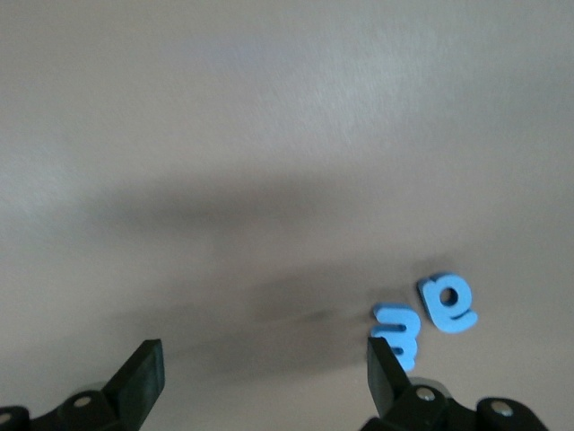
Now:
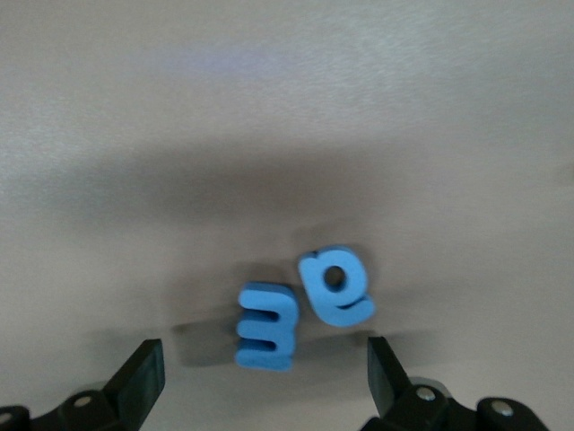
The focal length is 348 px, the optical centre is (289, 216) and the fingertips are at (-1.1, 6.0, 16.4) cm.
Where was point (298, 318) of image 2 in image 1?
[420, 328]
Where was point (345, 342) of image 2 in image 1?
[456, 344]
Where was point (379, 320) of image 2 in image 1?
[481, 326]
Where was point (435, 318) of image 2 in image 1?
[524, 323]
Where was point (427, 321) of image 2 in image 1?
[517, 326]
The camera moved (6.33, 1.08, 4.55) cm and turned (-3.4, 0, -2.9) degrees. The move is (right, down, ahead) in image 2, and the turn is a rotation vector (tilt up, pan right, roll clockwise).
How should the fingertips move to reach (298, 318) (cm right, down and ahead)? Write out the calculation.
Match in image 1: (420, 328)
Lens distortion: small
Without the rotation = (420, 328) rotated by (3.4, 0, 2.9) degrees = (412, 312)
Disparity in x = 412 − 298 = 114 px
Pixels from centre = 412 − 289 = 123 px
Depth = (focal length × move right − pixels from centre × move ahead) ÷ disparity = (348 × 6.33 − 123 × 4.55) ÷ 114 = (2202.84 − 559.65) ÷ 114 = 1643.19 ÷ 114 = 14.4 cm
Right of the camera = (x − centre x) × depth ÷ focal length = (298 − 289) × 14.4 ÷ 348 = 0.4 cm
Down from the camera = (y − centre y) × depth ÷ focal length = (318 − 216) × 14.4 ÷ 348 = 4.2 cm
Offset = (right, down, depth) − fingertips = (0.4, 4.2, 14.4) − (-1.1, 6.0, 16.4) = (1.5, -1.8, -2.0) cm
If I closed now, would that point be between the fingertips? no
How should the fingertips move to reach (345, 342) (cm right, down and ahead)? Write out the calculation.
Match in image 1: (456, 344)
Lens distortion: small
Without the rotation = (456, 344) rotated by (3.4, 0, 2.9) degrees = (447, 329)
Disparity in x = 447 − 345 = 102 px
Pixels from centre = 447 − 289 = 158 px
Depth = (focal length × move right − pixels from centre × move ahead) ÷ disparity = (348 × 6.33 − 158 × 4.55) ÷ 102 = (2202.84 − 718.9) ÷ 102 = 1483.94 ÷ 102 = 14.5 cm
Right of the camera = (x − centre x) × depth ÷ focal length = (345 − 289) × 14.5 ÷ 348 = 2.3 cm
Down from the camera = (y − centre y) × depth ÷ focal length = (342 − 216) × 14.5 ÷ 348 = 5.2 cm
Offset = (right, down, depth) − fingertips = (2.3, 5.2, 14.5) − (-1.1, 6.0, 16.4) = (3.4, -0.8, -1.9) cm
If I closed now, would that point be between the fingertips? maybe
